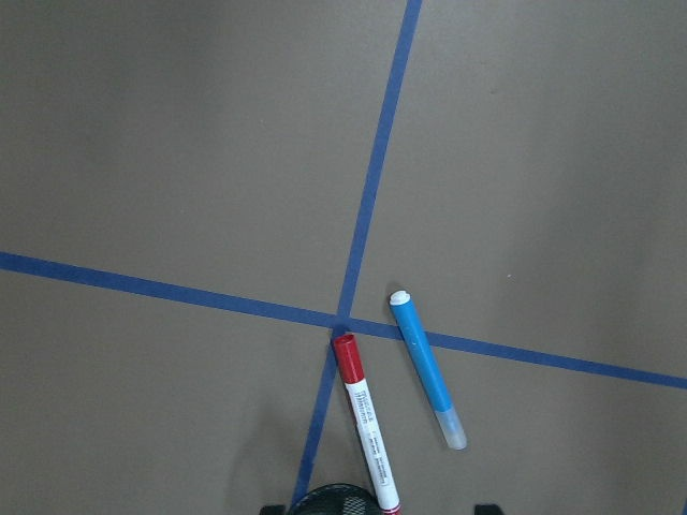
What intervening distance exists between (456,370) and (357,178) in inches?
6.60

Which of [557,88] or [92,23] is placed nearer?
[92,23]

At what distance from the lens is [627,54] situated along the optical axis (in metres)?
0.388

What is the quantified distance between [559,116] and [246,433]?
32.8 cm

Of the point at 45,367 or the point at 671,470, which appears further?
the point at 671,470

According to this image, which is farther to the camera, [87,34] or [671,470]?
[671,470]

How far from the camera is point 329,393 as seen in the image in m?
0.357

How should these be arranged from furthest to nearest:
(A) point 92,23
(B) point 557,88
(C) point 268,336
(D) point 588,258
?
(D) point 588,258 → (B) point 557,88 → (C) point 268,336 → (A) point 92,23

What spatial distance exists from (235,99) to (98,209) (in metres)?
0.107

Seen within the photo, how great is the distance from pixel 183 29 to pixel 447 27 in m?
0.175

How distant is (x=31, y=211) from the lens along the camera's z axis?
0.288 metres

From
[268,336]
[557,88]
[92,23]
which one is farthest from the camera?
[557,88]

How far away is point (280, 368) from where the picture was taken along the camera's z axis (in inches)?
13.55

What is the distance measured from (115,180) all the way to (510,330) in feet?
0.996

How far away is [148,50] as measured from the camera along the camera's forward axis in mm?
294

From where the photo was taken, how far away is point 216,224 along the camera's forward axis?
31.9cm

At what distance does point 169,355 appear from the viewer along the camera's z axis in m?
0.322

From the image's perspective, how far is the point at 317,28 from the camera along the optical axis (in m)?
0.319

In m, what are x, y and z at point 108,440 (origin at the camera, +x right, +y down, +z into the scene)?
(-0.150, 0.116, 0.318)

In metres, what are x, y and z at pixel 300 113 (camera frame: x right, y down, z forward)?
(-0.028, -0.095, 0.324)

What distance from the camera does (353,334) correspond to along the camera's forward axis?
1.171 feet

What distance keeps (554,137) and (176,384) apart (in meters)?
0.327

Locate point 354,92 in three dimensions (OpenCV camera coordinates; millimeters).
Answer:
(8, -111, 332)
